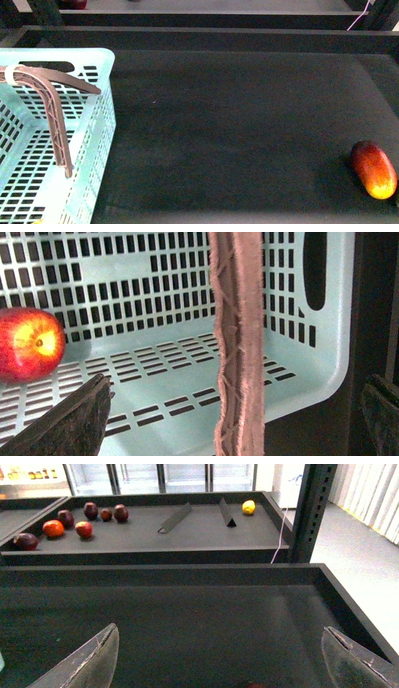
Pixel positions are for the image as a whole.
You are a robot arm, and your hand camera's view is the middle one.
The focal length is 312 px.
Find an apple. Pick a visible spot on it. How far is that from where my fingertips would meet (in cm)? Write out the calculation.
Where the fingertips would meet: at (234, 384), depth ≈ 10.2 cm
Apple: at (16, 343), depth ≈ 27.9 cm
Ahead = object depth − fingertip depth = 27.9 − 10.2 = 17.7 cm
Right of the fingertips ≈ -18.1 cm
Down from the fingertips ≈ 0.1 cm
Distance = √(ahead² + right² + down²) = √(17.7² + (-18.1)² + 0.1²) = 25.3 cm
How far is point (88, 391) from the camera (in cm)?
8.7
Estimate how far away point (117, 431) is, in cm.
25.9
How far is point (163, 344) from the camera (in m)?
0.41
